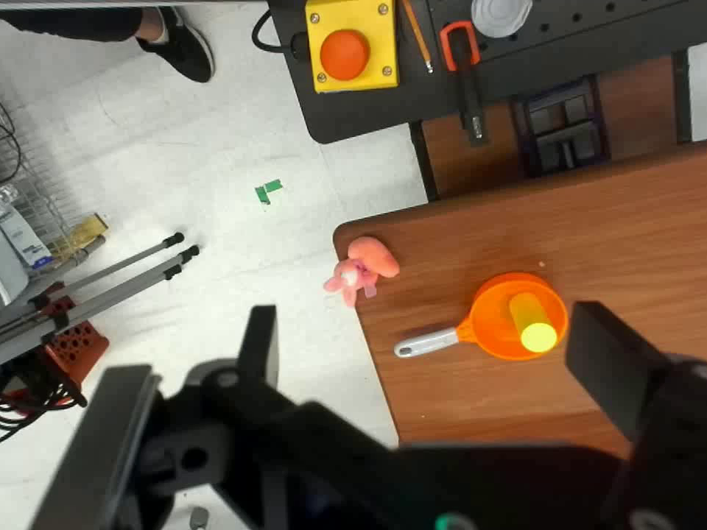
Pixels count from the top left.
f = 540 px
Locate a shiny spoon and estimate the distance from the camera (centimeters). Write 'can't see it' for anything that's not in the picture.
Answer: can't see it
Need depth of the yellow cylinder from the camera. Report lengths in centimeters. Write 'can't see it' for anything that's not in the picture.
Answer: 49.3
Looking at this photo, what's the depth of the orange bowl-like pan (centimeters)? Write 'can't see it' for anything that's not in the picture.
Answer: 54.6
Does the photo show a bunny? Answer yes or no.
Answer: yes
